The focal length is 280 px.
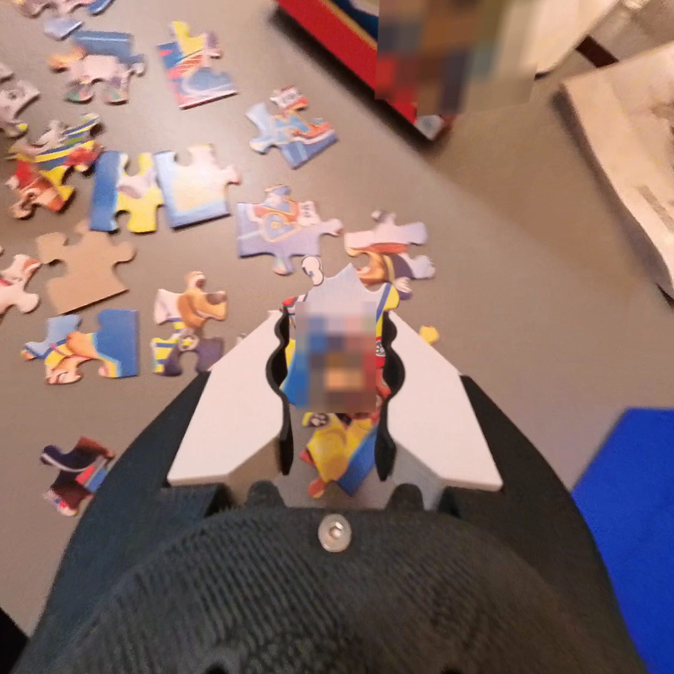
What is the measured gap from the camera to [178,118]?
0.215 meters

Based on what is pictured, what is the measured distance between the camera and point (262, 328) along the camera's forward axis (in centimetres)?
11.5

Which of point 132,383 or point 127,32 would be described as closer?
point 132,383

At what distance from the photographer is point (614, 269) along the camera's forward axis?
219mm

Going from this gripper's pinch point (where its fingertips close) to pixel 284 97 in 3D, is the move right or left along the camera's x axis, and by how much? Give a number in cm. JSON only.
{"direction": "left", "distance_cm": 4.1}

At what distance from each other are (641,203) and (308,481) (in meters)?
0.323

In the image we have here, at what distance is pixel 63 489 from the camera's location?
180mm

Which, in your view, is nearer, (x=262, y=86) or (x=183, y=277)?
(x=183, y=277)

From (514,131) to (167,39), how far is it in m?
0.284

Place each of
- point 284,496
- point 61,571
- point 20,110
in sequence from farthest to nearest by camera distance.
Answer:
1. point 20,110
2. point 284,496
3. point 61,571

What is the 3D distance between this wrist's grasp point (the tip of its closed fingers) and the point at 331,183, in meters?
0.120

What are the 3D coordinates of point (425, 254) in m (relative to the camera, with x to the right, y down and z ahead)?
(0.067, -0.062, 0.212)

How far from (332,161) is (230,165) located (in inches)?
3.01

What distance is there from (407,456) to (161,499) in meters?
0.054

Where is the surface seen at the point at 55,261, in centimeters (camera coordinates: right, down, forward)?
(-19.6, -5.3, 19.7)

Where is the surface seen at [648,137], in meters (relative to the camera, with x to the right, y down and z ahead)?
(0.250, -0.159, 0.226)

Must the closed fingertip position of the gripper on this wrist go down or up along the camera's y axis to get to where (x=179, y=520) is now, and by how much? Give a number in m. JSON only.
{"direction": "down", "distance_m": 0.050}

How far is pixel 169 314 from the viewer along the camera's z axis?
0.196 meters

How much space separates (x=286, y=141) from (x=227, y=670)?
0.264 m

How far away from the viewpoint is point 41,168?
0.203m

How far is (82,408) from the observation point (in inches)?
7.36

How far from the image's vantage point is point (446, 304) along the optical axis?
0.209 m

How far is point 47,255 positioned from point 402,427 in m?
0.262

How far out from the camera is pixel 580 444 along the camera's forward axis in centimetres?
20.1

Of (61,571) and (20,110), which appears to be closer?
(61,571)

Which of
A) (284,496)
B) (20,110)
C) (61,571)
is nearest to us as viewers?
(61,571)

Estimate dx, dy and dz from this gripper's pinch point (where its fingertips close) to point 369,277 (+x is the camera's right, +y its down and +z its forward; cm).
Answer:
(2.4, -2.9, 5.6)
